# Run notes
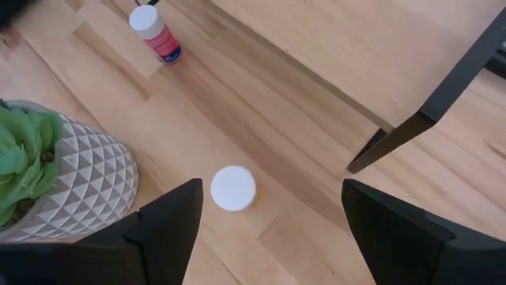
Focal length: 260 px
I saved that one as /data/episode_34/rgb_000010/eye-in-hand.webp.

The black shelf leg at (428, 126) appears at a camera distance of 139 mm.
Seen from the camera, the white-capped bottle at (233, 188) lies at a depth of 252 mm.
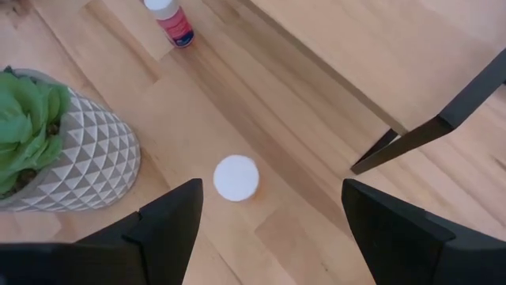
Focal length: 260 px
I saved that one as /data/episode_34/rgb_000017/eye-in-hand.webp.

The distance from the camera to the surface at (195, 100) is 352 mm.
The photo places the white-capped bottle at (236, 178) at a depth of 251 mm.
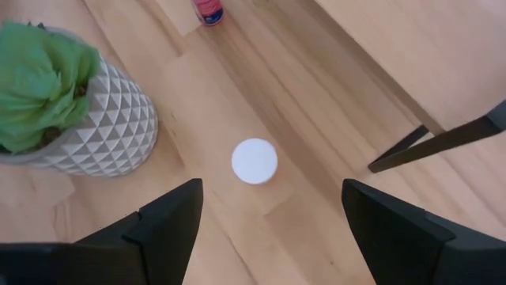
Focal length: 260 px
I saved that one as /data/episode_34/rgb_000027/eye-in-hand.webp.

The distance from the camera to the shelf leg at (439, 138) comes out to 164 mm.
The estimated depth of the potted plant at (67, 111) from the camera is 192 mm.
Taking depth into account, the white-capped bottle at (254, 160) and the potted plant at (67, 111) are 158 mm apart.
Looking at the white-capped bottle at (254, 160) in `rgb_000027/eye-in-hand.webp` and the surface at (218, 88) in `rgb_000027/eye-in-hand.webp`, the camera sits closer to the white-capped bottle at (254, 160) in `rgb_000027/eye-in-hand.webp`.
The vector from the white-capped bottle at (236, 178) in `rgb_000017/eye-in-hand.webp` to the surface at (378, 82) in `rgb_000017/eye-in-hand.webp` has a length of 147 mm.
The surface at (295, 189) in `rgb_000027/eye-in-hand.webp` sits 305 mm from the camera.
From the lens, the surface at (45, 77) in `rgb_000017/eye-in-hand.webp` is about 227 mm away.
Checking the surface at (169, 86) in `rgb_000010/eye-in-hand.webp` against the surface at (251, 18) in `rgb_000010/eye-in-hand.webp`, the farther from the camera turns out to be the surface at (169, 86) in `rgb_000010/eye-in-hand.webp`.
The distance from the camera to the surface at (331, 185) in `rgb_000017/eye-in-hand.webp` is 304 mm.
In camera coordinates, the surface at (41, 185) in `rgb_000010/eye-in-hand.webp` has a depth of 200 mm.
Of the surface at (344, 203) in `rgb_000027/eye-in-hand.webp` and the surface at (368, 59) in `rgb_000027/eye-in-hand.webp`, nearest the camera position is the surface at (344, 203) in `rgb_000027/eye-in-hand.webp`.
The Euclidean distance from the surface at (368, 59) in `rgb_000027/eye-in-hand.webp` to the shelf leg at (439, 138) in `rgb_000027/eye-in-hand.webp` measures 69 mm.
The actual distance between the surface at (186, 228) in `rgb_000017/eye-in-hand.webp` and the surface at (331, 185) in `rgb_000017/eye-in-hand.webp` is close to 248 mm.
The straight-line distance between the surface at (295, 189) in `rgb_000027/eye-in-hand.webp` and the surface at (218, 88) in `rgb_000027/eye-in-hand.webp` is 166 mm.
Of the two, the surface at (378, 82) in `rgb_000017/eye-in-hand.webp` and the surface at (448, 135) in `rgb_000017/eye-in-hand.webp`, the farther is the surface at (448, 135) in `rgb_000017/eye-in-hand.webp`.
